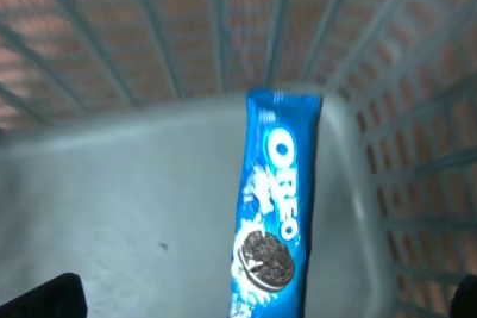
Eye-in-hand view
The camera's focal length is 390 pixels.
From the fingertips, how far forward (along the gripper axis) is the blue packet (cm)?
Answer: approximately 20.0 centimeters
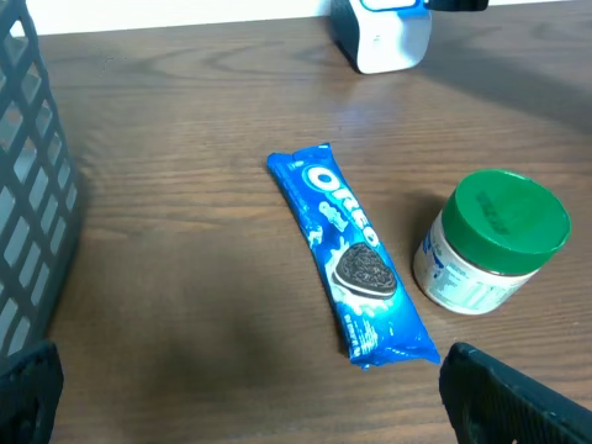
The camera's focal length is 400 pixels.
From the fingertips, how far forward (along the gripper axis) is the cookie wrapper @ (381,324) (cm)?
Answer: approximately 13.0 centimeters
